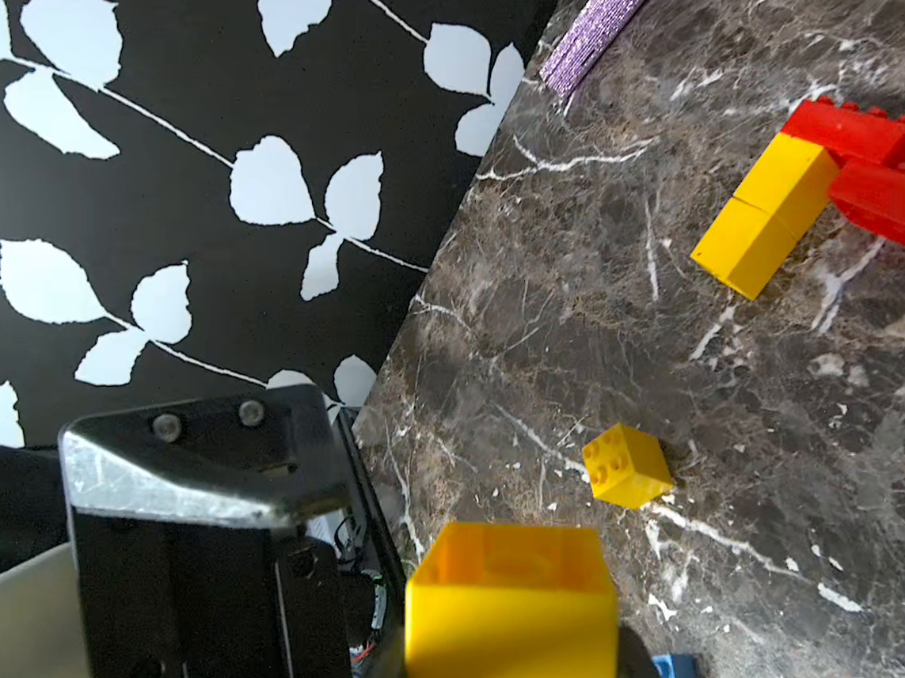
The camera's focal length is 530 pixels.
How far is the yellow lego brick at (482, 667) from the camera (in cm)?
8.1
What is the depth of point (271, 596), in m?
0.17
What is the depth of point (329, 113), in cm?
62.4
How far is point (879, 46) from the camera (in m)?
0.30
